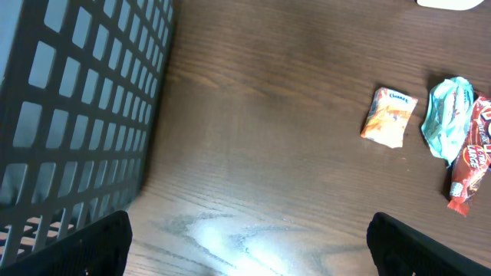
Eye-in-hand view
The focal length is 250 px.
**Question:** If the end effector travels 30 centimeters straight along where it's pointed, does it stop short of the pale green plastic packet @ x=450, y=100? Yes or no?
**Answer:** no

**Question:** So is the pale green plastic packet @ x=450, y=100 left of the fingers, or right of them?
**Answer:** right

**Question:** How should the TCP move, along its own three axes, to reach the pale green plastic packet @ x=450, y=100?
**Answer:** right 27.7 centimeters, down 2.9 centimeters, forward 25.4 centimeters

